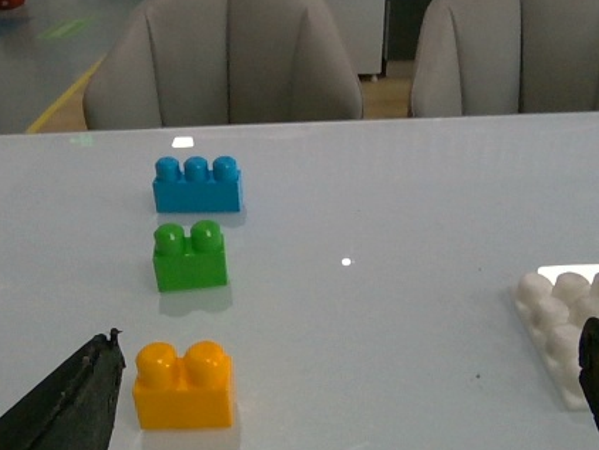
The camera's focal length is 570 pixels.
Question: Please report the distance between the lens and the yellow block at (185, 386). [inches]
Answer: Relative to the camera, the yellow block at (185, 386) sits at a depth of 14.6 in.

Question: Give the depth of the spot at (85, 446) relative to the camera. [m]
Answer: Measured from the camera, the spot at (85, 446) is 0.086 m away.

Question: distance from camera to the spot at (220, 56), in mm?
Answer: Measured from the camera, the spot at (220, 56) is 1051 mm away.

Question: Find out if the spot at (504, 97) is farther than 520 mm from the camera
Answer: Yes.

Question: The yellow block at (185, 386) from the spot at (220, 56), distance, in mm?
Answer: The real-world distance between the yellow block at (185, 386) and the spot at (220, 56) is approximately 805 mm.

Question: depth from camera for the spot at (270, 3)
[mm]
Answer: From the lens, the spot at (270, 3) is about 1017 mm away.

